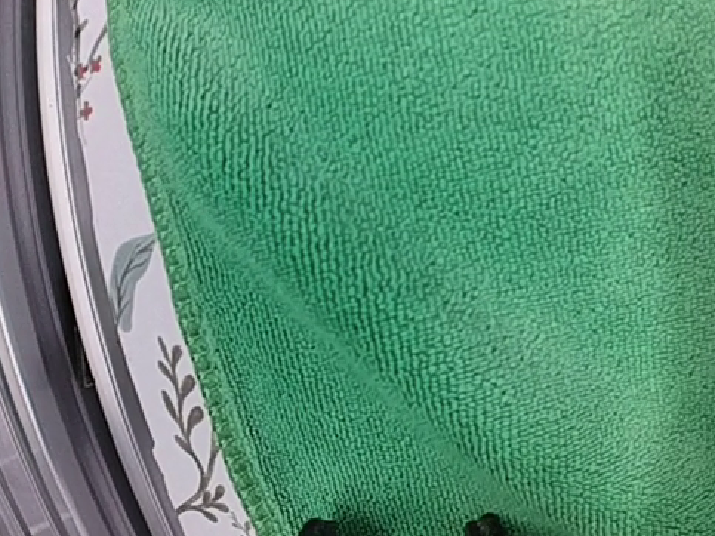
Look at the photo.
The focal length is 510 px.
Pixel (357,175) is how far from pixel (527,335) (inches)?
1.6
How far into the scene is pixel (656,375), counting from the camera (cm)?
7.6
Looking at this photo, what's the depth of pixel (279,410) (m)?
0.099
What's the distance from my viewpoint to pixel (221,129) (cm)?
9.0
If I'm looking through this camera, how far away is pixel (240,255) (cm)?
9.4
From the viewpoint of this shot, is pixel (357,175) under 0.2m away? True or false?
True
